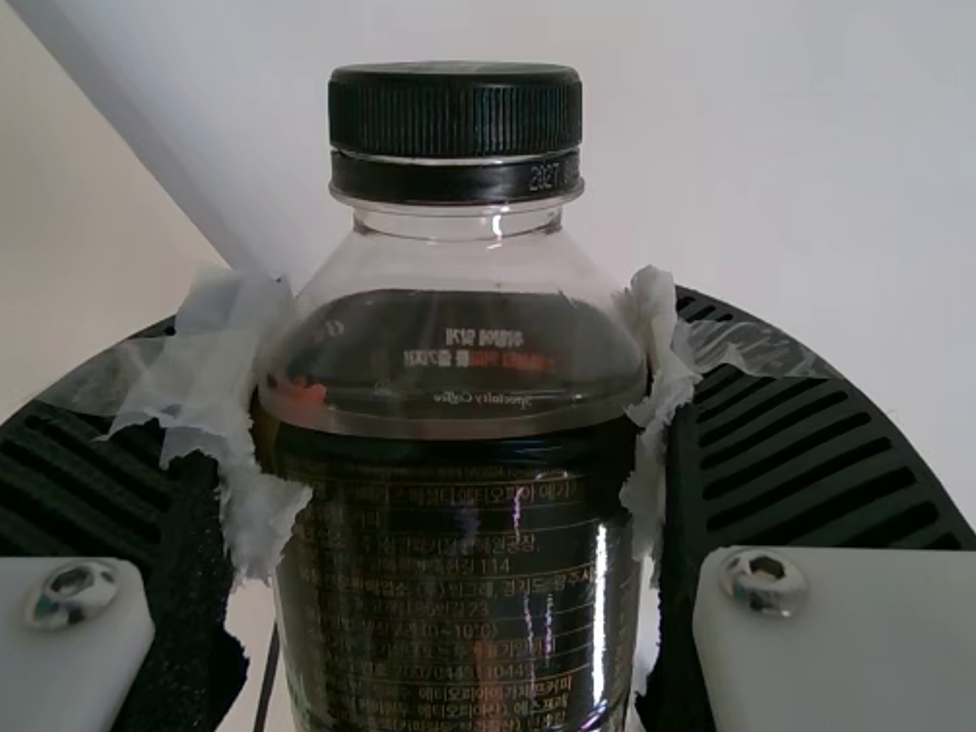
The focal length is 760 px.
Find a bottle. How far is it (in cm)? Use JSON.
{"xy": [455, 367], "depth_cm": 9.6}
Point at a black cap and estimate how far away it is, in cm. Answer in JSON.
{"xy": [425, 131], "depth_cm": 9.8}
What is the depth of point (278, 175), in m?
0.535
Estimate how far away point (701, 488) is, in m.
0.083
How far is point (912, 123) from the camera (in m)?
0.510
